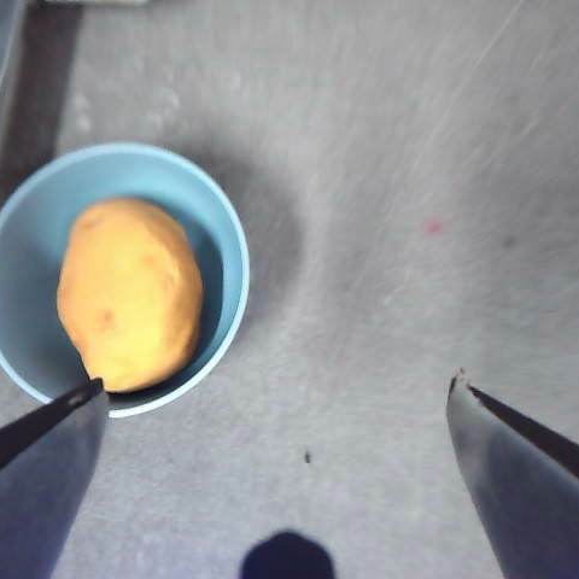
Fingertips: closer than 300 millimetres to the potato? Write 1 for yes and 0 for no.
1
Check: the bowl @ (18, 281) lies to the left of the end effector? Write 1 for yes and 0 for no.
1
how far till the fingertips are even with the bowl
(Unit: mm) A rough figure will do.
Still 129 millimetres.
